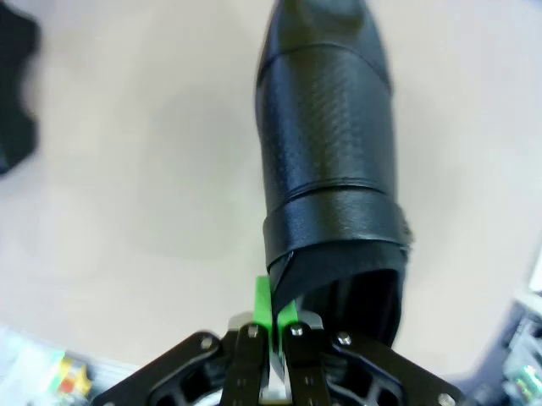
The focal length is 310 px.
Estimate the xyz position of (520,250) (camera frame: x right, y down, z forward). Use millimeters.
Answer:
(352, 60, 327)

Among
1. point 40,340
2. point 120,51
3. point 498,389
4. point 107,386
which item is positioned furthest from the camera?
point 498,389

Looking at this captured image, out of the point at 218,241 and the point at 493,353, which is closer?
the point at 218,241

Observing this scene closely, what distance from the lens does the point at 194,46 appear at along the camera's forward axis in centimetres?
25.6

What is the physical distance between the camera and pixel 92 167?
0.989 ft

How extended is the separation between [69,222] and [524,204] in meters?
0.583

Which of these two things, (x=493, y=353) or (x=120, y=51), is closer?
(x=120, y=51)

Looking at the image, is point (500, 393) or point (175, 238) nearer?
point (175, 238)

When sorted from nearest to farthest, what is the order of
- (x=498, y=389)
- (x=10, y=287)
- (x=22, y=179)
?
(x=22, y=179), (x=10, y=287), (x=498, y=389)

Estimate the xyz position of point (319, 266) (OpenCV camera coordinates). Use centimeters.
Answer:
(1.8, 2.1, 11.1)

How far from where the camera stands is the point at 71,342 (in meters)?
0.410

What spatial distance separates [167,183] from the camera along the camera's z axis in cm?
30.6

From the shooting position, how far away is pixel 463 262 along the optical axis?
334mm

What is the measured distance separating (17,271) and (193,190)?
0.347 m

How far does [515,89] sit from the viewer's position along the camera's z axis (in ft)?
0.831

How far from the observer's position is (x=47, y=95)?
0.886 ft

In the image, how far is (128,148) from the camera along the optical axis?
0.293 m

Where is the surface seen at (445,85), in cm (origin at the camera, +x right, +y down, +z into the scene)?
(17.9, -12.5, 26.1)

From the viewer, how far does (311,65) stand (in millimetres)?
128

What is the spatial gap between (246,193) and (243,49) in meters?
0.141

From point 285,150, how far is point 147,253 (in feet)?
0.881

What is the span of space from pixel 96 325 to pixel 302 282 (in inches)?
16.34

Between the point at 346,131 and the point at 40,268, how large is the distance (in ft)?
1.488
